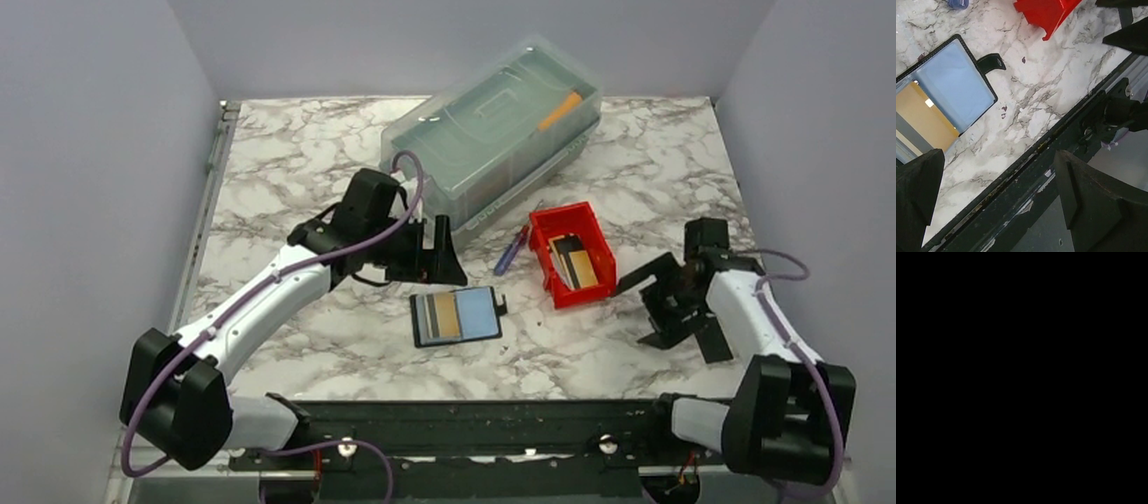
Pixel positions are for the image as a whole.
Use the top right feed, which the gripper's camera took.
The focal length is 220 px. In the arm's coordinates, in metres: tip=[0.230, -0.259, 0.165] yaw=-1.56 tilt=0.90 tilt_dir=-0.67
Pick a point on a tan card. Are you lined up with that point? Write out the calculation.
Tan card: pixel (919, 116)
Where the gripper would land, going straight down: (930, 123)
Error right in the picture ≈ -0.012 m
Error up in the picture ≈ 0.009 m
Picture right, in the arm's axes = (cos(yaw), sin(yaw)) = (cos(-1.56), sin(-1.56)) = (0.011, -1.000)
Picture up, in the arm's axes = (-sin(yaw), cos(yaw)) = (1.000, 0.011)
Move = error right × picture right + error up × picture up = -0.012 × (0.011, -1.000) + 0.009 × (1.000, 0.011) = (0.009, 0.012) m
Goal = tip + move = (0.230, -0.259) + (0.009, 0.012) = (0.239, -0.247) m
Length of the move = √(0.009² + 0.012²) = 0.015 m
Lined up (within 0.02 m)? 0.015 < 0.02, so yes
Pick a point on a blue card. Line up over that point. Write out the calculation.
Blue card: pixel (954, 82)
Where the gripper would land, going straight down: (930, 123)
Error right in the picture ≈ 0.036 m
Error up in the picture ≈ 0.045 m
Picture right, in the arm's axes = (cos(yaw), sin(yaw)) = (cos(-1.56), sin(-1.56)) = (0.011, -1.000)
Picture up, in the arm's axes = (-sin(yaw), cos(yaw)) = (1.000, 0.011)
Move = error right × picture right + error up × picture up = 0.036 × (0.011, -1.000) + 0.045 × (1.000, 0.011) = (0.045, -0.036) m
Goal = tip + move = (0.230, -0.259) + (0.045, -0.036) = (0.275, -0.295) m
Length of the move = √(0.045² + (-0.036)²) = 0.058 m
Lined up already (within 0.02 m)? 0.058 ≥ 0.02, so no
